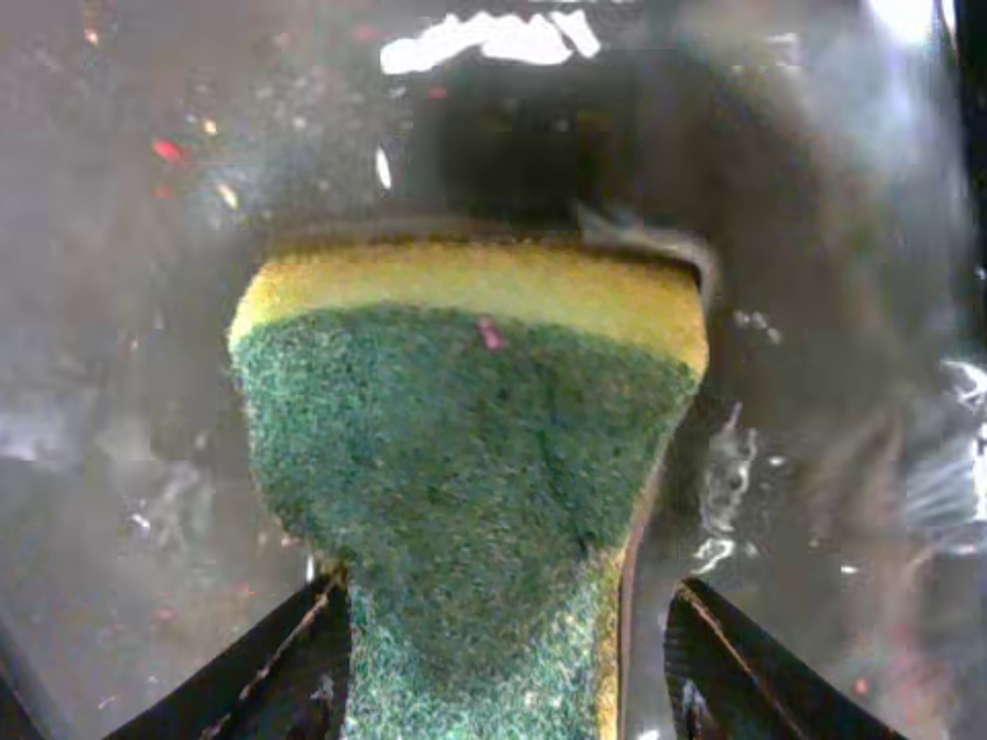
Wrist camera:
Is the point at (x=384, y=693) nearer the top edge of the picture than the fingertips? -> no
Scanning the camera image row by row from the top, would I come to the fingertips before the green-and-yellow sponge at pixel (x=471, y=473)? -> no
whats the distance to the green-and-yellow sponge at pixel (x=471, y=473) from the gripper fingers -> 2.2 cm
